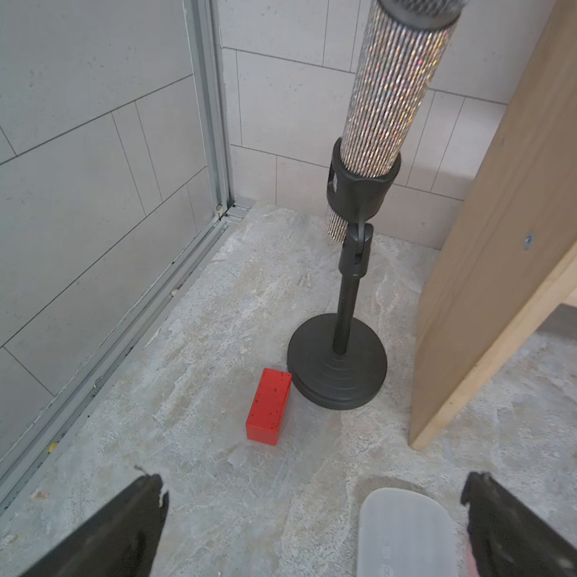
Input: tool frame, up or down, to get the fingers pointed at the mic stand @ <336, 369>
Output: down
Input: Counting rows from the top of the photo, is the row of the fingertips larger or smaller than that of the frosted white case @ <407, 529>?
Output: smaller
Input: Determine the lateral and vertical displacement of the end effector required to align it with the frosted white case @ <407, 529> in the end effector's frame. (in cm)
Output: right: 7.4 cm; down: 18.4 cm
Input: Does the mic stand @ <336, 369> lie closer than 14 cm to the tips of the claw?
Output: no
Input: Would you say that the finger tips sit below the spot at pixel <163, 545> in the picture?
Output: no
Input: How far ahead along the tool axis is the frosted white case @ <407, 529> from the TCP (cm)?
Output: 9.4 cm
